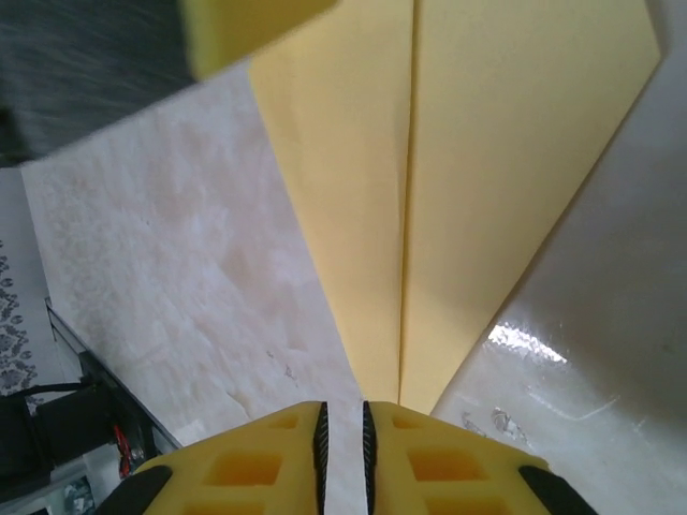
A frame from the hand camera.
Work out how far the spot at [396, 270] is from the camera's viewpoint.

0.133 m or so.

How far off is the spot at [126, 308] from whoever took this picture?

0.354 m from the camera.

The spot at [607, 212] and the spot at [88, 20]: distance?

Best guess: 0.101 m.

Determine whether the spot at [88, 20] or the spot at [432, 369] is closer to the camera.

The nearer one is the spot at [88, 20].

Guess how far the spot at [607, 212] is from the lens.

Approximately 0.088 m.

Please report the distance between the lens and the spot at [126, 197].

It's about 0.294 m away.

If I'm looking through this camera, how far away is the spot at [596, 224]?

The spot at [596, 224] sits about 0.090 m away.

